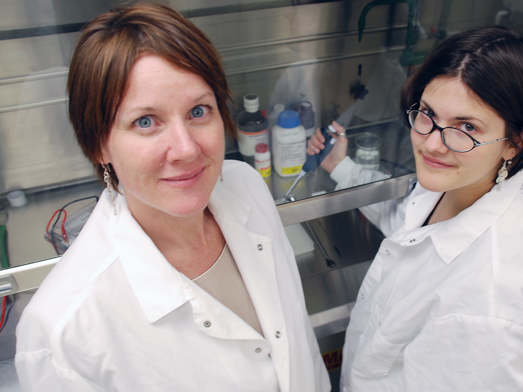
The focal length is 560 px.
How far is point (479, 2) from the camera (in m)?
1.29
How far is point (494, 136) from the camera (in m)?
0.93
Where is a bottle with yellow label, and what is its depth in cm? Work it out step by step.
Location: (288, 144)
Edge pixels: (288, 109), (288, 176)
Apparent size = 176 - 109 = 67 px
Physical size ≈ 15.1 cm
Distance from the camera = focal length × physical size / apparent size = 560 × 15.1 / 67 = 126.2 cm
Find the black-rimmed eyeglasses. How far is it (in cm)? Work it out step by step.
Location: (445, 133)
Edge pixels: (408, 116), (508, 138)
Apparent size = √((508 - 408)² + (138 - 116)²) = 102 px
Physical size ≈ 17.4 cm
Distance from the camera = focal length × physical size / apparent size = 560 × 17.4 / 102 = 95.5 cm
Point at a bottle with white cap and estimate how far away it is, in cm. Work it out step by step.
Location: (251, 128)
Edge pixels: (250, 164), (252, 94)
Apparent size = √((252 - 250)² + (164 - 94)²) = 70 px
Physical size ≈ 16.0 cm
Distance from the camera = focal length × physical size / apparent size = 560 × 16.0 / 70 = 128.0 cm
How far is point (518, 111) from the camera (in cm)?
91.6
